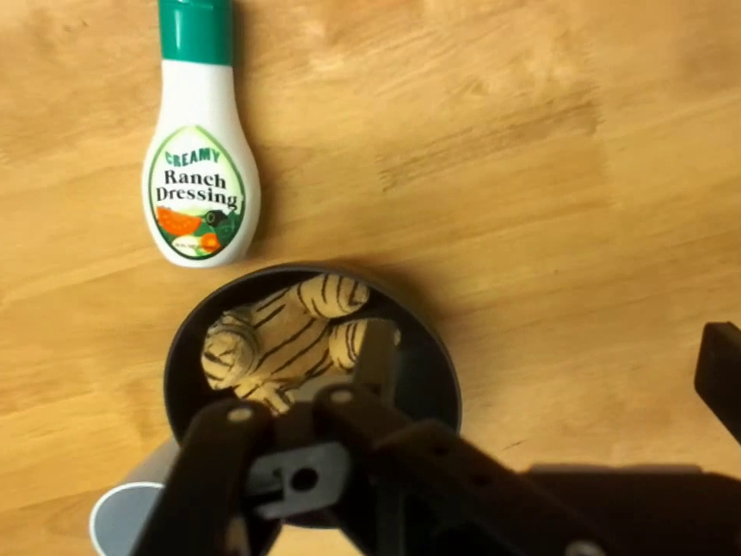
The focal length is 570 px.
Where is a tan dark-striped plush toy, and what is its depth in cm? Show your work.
Position in the image: (276, 344)
Edge pixels: (208, 379), (365, 318)
Size in pixels = sqrt((365 - 208)^2 + (379 - 318)^2) = 168 px
True size: about 9.6 cm
Depth = focal length * true size / size in pixels = 570 * 9.6 / 168 = 32.6 cm
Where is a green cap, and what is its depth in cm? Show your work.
Position in the image: (187, 28)
Edge pixels: (160, 32), (231, 32)
Size in pixels = 231 - 160 = 71 px
True size: about 3.5 cm
Depth = focal length * true size / size in pixels = 570 * 3.5 / 71 = 28.1 cm
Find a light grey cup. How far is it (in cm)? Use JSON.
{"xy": [122, 508], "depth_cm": 35.2}
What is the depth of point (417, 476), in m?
0.086
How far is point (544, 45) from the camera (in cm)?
31.7
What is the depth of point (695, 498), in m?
0.089
